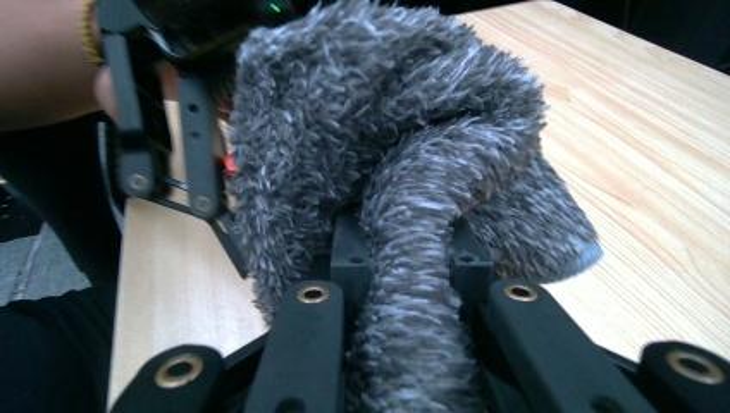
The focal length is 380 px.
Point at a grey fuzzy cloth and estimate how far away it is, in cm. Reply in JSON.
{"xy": [388, 112], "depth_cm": 8.3}
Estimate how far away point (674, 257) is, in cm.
24.3
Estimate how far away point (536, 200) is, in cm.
9.8
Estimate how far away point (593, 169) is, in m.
0.304
